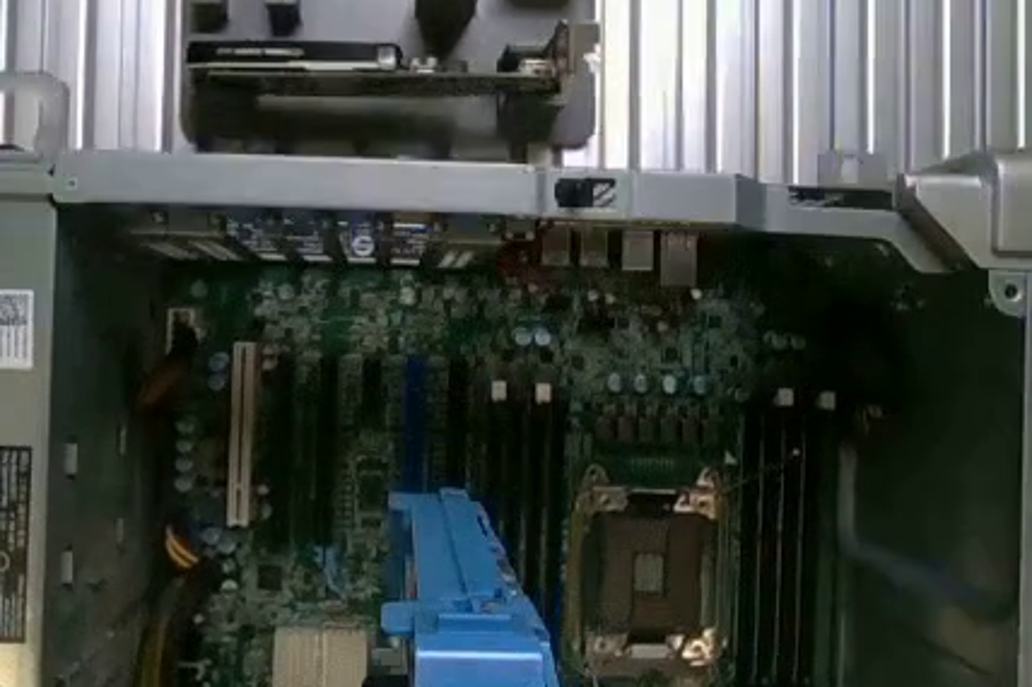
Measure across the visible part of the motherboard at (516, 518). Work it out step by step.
Actual size ≈ 31.3 cm
Endpoints: (165, 526), (818, 512)
Apparent size = sqrt((818 - 165)^2 + (526 - 512)^2) = 653 px
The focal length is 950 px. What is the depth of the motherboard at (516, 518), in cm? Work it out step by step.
Depth = focal length * actual size / apparent size = 950 * 31.3 / 653 = 45.5 cm
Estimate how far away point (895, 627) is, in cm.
41.4
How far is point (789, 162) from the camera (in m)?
0.481
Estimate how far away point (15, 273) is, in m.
0.309
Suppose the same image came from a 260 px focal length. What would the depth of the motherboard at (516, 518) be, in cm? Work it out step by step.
Depth = focal length * actual size / apparent size = 260 * 31.3 / 653 = 12.5 cm
